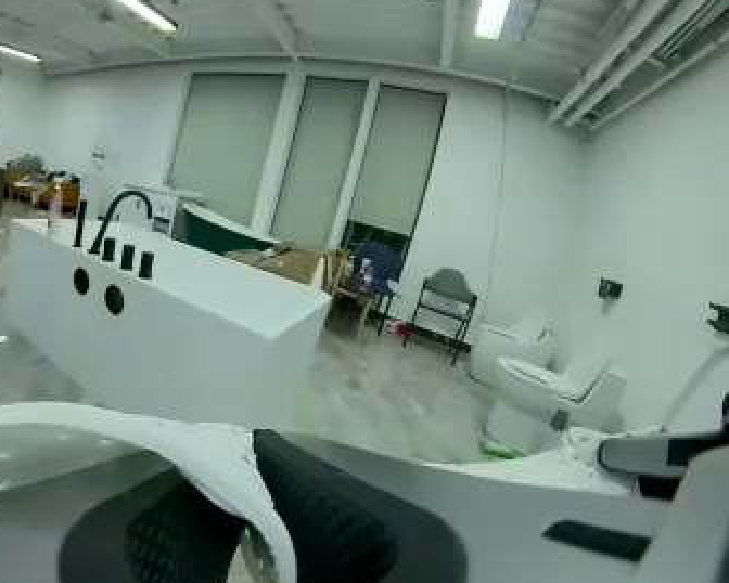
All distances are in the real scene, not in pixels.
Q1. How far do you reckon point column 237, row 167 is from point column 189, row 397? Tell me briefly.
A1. About 3.66m apart.

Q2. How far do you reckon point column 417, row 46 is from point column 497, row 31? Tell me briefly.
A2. About 1.24m apart.

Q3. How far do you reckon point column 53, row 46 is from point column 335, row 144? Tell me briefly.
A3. About 4.65m apart.

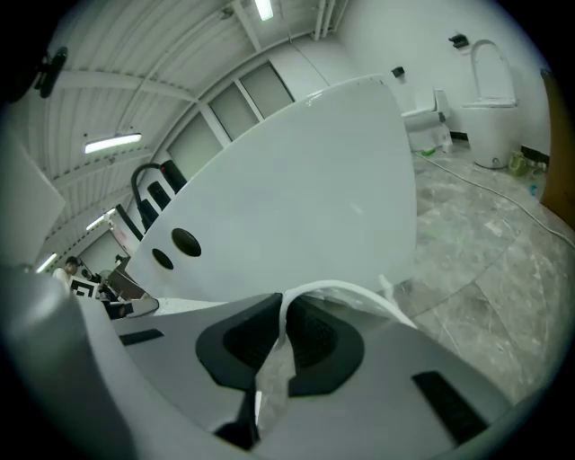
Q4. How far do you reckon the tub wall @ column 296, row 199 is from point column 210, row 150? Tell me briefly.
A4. About 3.67m apart.

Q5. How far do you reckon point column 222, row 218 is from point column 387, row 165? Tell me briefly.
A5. About 0.35m apart.

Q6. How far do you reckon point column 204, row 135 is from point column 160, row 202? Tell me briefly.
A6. About 3.56m apart.

